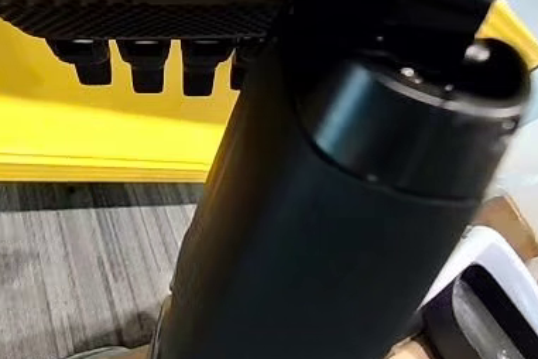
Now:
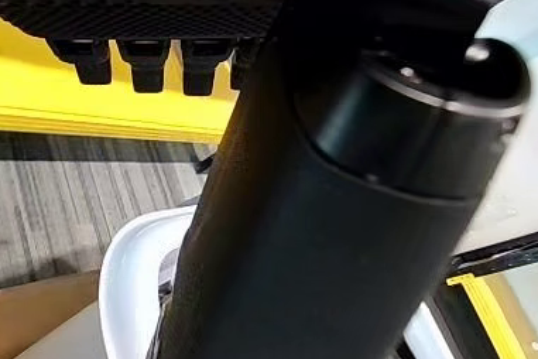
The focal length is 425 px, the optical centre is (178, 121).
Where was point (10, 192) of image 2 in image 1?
[93, 242]
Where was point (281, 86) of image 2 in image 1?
on the gripper
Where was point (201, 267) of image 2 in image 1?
on the gripper
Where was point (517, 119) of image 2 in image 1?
on the gripper
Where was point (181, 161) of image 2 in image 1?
hidden
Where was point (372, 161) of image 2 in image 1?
on the gripper
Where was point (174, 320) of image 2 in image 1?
on the gripper
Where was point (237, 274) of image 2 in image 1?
on the gripper
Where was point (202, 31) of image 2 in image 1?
on the gripper
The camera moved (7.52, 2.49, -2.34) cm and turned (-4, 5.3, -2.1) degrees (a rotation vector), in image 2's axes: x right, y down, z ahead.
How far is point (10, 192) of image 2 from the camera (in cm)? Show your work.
In image 1: (93, 242)
Lens distortion: small
With the camera's turn undone = (93, 242) rotated by (4, -5.3, 2.1) degrees = (49, 209)
Disparity in x = 49 - 10 = 39 px
Pixels from centre = 49 - 178 = -129 px
Depth = (focal length · move right - pixels from centre · move ahead) / disparity = (425 · 7.52 - (-129) · (-2.34)) / 39 = (3196 - 301.86) / 39 = 2894.14 / 39 = 74.2 cm
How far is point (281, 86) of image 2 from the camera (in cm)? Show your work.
In image 1: it moves with the camera, so can't triangulate
Estimated depth ≈ 7.6 cm
